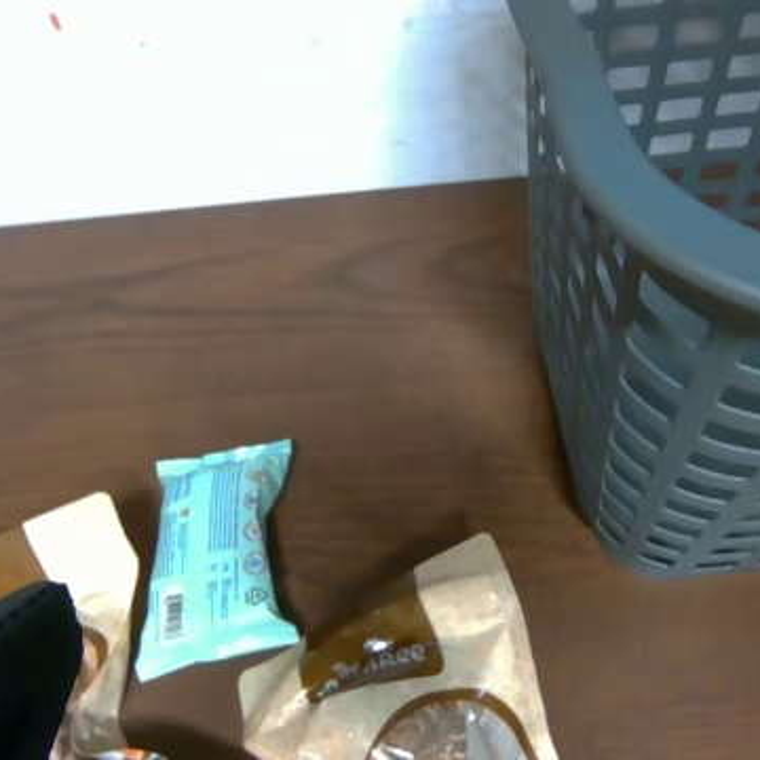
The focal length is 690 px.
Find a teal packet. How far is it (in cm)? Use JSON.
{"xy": [212, 621], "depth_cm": 35.6}
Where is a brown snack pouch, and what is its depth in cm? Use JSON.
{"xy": [404, 685], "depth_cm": 31.6}
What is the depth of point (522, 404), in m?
0.460
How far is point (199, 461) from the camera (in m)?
0.436
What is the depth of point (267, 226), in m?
0.585
